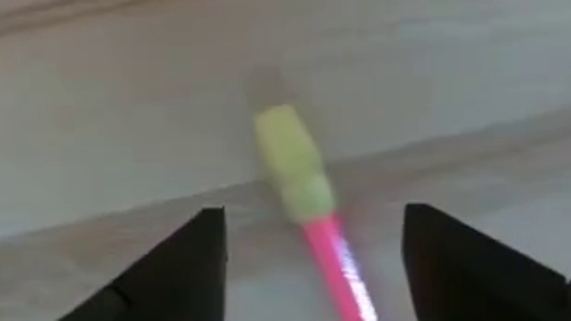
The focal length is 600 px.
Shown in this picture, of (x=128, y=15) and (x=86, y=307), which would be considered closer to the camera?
(x=86, y=307)

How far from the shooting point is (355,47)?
0.405 feet

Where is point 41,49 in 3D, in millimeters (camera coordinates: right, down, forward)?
(-48, -22, 114)

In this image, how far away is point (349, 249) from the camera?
0.142m

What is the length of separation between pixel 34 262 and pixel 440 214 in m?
0.087

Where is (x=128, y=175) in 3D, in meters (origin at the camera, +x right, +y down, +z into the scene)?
(-0.033, 0.003, 0.126)

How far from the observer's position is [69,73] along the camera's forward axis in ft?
0.381

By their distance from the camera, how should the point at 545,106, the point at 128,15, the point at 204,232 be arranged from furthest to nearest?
the point at 545,106
the point at 128,15
the point at 204,232

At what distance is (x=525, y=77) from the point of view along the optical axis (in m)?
0.132

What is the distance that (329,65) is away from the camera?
4.89 inches

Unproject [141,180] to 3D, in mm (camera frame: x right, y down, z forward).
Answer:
(-31, 4, 127)

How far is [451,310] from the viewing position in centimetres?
8.9

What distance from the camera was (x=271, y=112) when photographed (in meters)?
0.126

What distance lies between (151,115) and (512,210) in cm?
8.7

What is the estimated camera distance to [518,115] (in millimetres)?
136

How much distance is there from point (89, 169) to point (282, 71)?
45 millimetres

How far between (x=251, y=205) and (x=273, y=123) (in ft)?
0.064

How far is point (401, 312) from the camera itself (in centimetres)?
15.1

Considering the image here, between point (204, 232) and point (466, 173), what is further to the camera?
point (466, 173)

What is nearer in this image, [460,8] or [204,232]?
[204,232]

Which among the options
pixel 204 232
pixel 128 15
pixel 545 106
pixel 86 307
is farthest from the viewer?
pixel 545 106

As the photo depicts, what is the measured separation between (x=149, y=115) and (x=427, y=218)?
0.059 m

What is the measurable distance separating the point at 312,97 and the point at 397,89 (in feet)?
0.061
